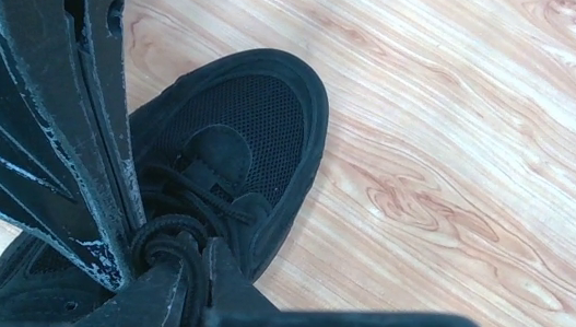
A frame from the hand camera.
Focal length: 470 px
Depth of pixel (131, 225) minus depth of pixel (37, 104)?
[A] 3.5 cm [B] 1.9 cm
=> [A]
what is distance of pixel (30, 20) to the camera
[A] 18.6 cm [B] 9.0 cm
=> [B]
what is distance of pixel (40, 306) to the camera
[A] 9.7 cm [B] 13.7 cm
=> [B]
I'd like the distance from the camera to pixel (375, 295).
[A] 2.6 cm [B] 5.6 cm [C] 12.1 cm [D] 26.2 cm
=> [D]
